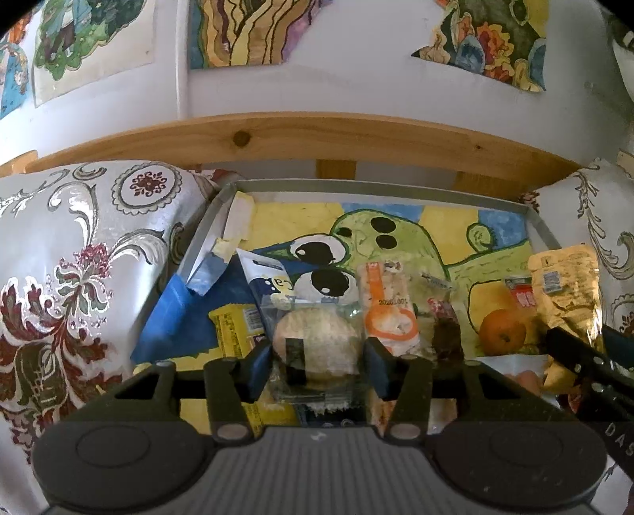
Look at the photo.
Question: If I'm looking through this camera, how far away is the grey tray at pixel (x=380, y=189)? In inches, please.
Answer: Close to 11.4 inches.

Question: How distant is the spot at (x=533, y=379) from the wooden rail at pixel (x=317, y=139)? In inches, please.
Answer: Estimated: 11.7 inches.

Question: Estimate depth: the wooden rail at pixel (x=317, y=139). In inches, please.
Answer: Its depth is about 11.7 inches.

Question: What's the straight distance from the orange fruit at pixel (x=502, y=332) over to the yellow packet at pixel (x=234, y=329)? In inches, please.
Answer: Best guess: 7.3 inches.

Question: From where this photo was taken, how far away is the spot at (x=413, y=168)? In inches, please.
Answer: 12.5 inches, roughly.

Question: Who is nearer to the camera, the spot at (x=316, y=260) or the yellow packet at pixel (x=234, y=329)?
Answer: That's the yellow packet at pixel (x=234, y=329).

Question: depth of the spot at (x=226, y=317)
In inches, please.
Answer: Its depth is about 8.0 inches.

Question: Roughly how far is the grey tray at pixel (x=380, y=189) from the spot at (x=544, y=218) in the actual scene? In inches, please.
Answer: Somewhere around 7.8 inches.

